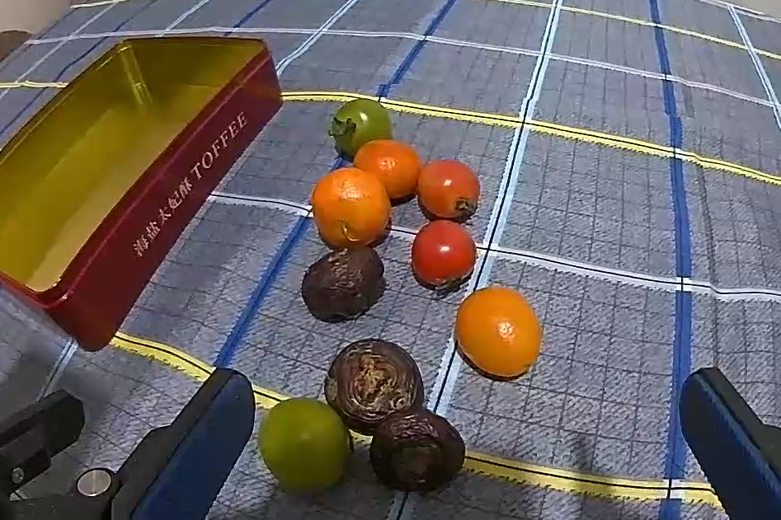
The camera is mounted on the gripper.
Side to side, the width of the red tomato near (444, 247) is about one inch.
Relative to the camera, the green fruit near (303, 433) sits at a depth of six inches.
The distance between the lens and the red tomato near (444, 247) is nine inches.
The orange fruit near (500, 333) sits eight inches from the camera.
